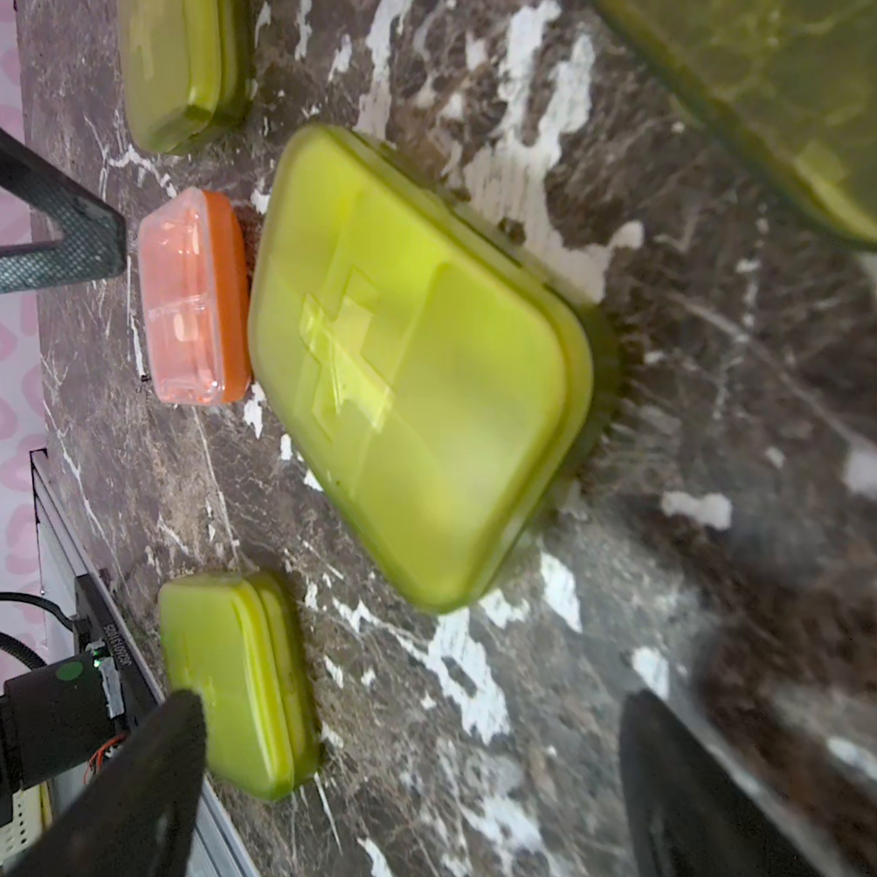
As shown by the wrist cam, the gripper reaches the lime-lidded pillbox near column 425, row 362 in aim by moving up.
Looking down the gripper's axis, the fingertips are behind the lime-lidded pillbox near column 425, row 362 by 1.6 inches.
